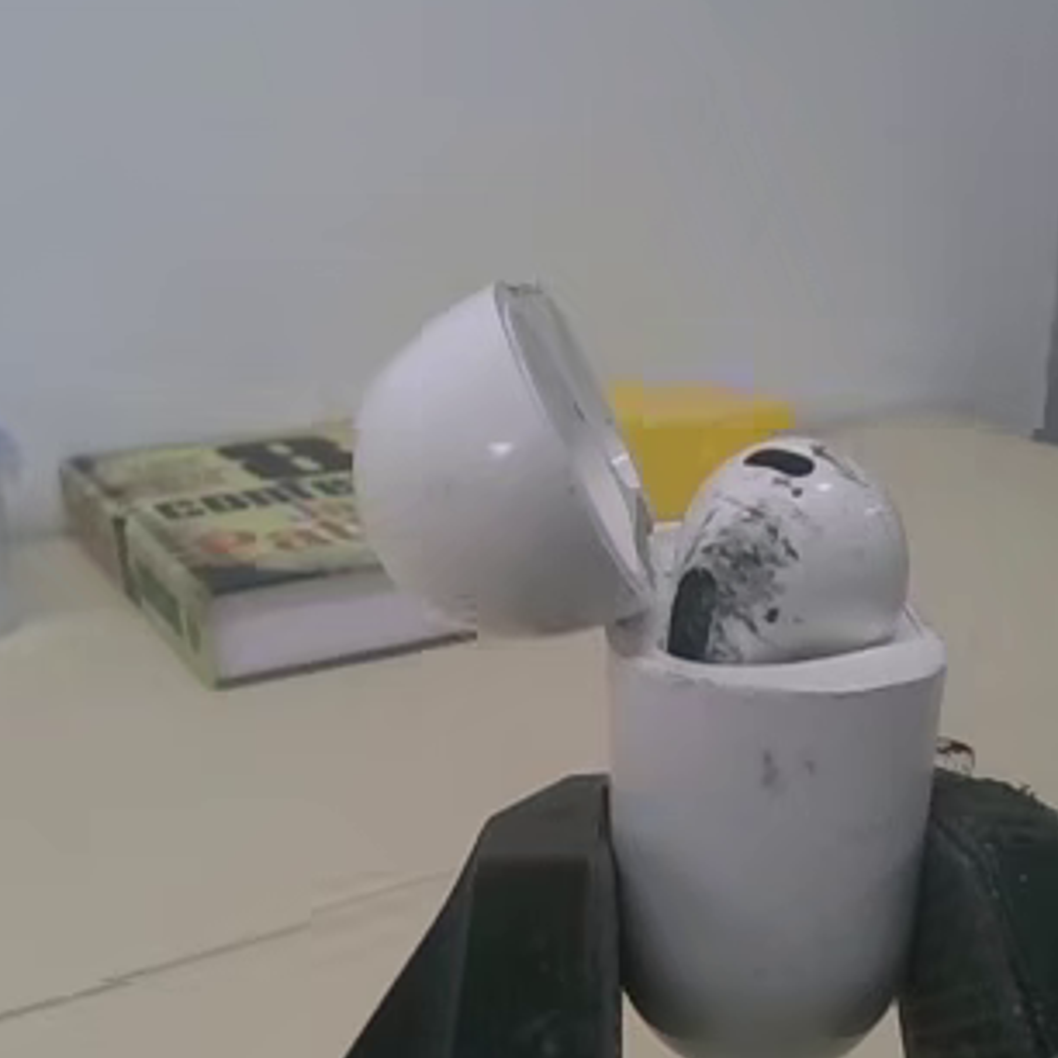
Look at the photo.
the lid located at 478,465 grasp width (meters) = 0.016
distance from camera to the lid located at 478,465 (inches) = 2.8
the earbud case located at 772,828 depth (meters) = 0.077
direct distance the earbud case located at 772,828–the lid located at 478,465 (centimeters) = 2.6
